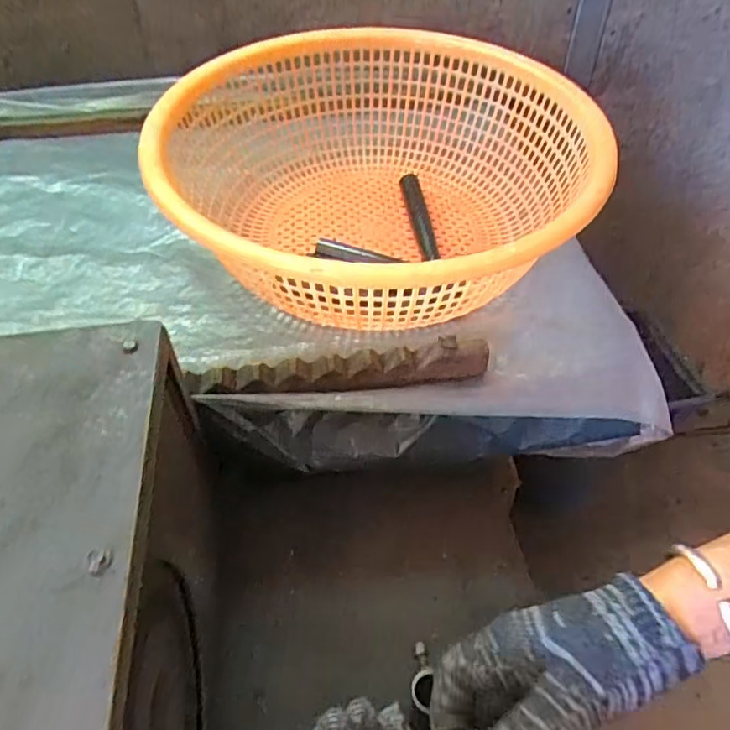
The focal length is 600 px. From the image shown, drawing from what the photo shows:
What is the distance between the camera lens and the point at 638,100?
3.135 ft

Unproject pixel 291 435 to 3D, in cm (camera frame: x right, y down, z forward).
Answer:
(-6.0, 5.7, 48.3)

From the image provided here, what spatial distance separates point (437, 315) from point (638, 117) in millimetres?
716

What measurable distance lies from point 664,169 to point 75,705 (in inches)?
45.18

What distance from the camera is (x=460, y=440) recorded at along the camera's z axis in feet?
1.629

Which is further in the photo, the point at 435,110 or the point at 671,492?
the point at 671,492

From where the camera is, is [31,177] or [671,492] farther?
[671,492]

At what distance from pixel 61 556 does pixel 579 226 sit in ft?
1.292

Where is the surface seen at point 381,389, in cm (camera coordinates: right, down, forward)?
(1.3, 2.0, 48.6)

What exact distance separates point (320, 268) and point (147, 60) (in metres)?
0.595

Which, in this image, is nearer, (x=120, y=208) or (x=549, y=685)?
(x=549, y=685)

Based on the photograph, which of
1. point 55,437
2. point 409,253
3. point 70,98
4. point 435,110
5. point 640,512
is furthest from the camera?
point 640,512

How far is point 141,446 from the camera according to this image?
1.090ft

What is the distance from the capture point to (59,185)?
669mm

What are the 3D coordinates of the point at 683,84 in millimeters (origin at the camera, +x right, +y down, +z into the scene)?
(507, -447, 949)

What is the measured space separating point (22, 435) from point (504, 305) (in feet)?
1.336

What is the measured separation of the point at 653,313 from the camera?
134.9cm

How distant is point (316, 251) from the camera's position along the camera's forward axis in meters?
0.592

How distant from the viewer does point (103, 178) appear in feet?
2.249

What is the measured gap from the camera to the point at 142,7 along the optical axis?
0.739 metres

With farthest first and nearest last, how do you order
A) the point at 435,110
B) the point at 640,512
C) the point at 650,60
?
the point at 640,512, the point at 650,60, the point at 435,110

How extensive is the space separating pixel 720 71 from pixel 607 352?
707 mm

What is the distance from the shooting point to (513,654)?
313mm
